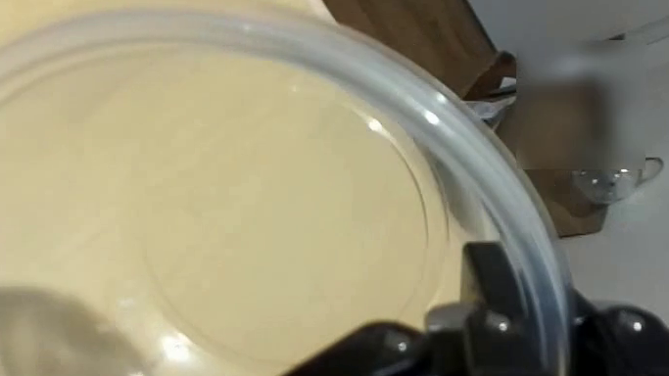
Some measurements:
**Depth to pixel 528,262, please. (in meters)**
Maybe 0.14 metres.

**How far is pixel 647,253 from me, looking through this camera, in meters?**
Somewhere near 1.42 metres.

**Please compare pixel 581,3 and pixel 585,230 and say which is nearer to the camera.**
Going with pixel 585,230.

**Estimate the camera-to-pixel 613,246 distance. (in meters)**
Maybe 1.50 metres.

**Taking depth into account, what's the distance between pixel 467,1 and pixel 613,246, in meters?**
Looks like 1.28 metres.

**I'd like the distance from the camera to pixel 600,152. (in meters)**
Somewhere near 1.52 metres.

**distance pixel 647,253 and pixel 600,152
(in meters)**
They're about 0.24 metres apart.

